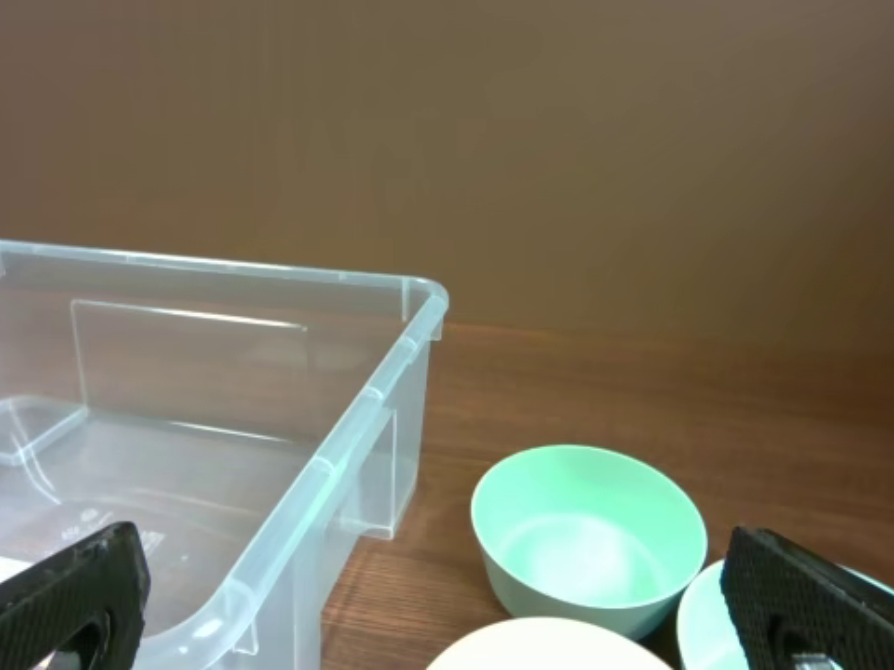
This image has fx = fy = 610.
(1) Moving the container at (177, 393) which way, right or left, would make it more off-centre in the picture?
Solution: left
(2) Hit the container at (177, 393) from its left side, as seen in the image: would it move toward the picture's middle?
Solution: yes
